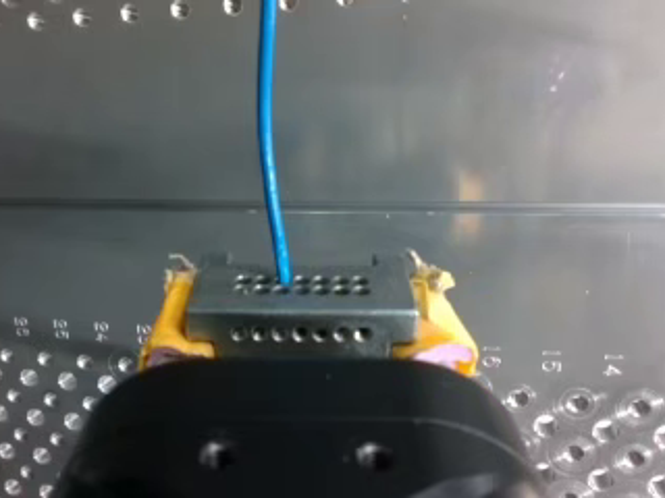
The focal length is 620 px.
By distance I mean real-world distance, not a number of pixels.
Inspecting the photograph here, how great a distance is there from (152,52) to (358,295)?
0.15 meters

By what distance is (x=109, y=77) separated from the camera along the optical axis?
0.23 metres

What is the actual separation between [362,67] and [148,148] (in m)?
0.09

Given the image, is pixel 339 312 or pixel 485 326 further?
pixel 485 326

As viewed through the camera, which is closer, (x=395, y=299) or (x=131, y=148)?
(x=395, y=299)

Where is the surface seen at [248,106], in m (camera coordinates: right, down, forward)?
(-0.031, -0.052, 0.225)

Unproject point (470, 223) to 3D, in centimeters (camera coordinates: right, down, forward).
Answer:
(4.8, -0.9, 21.9)

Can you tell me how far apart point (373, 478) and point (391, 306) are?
0.05m

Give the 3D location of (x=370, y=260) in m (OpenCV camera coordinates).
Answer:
(0.014, 0.004, 0.229)

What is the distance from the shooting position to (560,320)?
0.22 meters

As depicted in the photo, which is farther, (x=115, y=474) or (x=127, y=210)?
(x=127, y=210)

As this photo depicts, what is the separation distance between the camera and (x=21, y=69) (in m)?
0.24

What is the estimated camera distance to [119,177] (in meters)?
0.24

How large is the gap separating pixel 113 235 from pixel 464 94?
0.15 m

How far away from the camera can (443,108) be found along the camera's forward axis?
0.21m

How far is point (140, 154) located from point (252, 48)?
0.06 m

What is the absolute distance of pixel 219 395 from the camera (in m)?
0.08

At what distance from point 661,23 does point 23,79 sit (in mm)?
224

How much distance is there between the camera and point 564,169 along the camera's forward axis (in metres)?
0.21

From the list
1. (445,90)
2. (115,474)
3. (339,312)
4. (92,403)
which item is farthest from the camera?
(92,403)

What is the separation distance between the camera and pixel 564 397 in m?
0.23

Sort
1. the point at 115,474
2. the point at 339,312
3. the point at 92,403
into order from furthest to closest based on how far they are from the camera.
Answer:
1. the point at 92,403
2. the point at 339,312
3. the point at 115,474

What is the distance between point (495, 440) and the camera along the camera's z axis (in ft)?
0.26
